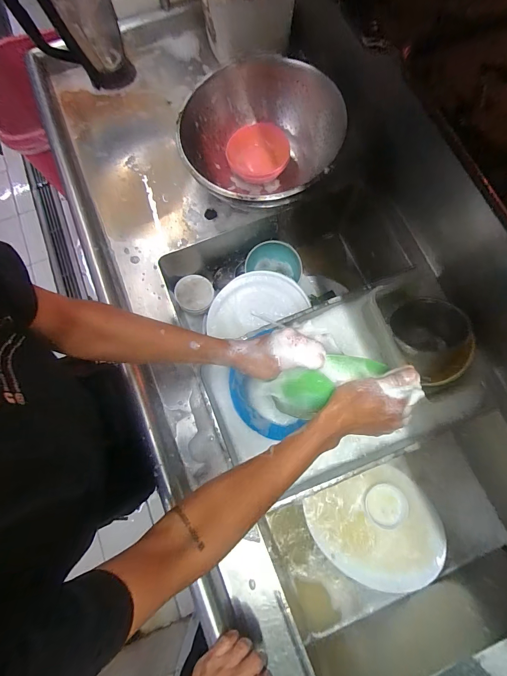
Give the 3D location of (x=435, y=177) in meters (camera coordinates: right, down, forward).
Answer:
(0.390, -0.346, 0.701)

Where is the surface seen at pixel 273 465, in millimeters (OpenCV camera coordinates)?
(24, 157, 403)

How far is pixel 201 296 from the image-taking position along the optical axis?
2.803ft

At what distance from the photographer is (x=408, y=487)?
0.787m

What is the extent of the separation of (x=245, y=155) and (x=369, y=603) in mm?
1058

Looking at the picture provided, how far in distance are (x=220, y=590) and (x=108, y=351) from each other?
1.449ft

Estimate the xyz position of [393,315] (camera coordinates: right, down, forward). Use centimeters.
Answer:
(28.1, -4.6, 65.8)

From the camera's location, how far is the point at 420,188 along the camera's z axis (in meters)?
0.723

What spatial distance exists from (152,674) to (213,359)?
3.825ft

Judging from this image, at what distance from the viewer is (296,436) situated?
41.8cm

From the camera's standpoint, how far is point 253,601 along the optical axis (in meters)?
0.594

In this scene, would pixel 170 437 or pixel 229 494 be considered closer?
pixel 229 494

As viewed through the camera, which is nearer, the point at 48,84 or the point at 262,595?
the point at 262,595

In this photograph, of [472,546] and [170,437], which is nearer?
[170,437]

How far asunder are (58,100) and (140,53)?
9.57 inches

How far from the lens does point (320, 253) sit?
2.996 feet

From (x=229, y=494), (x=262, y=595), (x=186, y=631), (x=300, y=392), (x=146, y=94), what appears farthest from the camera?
(x=186, y=631)

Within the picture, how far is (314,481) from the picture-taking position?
24.13 inches

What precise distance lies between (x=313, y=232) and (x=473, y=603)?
867 mm

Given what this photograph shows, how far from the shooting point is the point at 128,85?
0.826m

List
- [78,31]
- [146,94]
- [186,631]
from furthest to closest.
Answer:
[186,631] > [146,94] > [78,31]

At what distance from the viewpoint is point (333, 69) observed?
80.0 cm

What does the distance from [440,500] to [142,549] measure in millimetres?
778
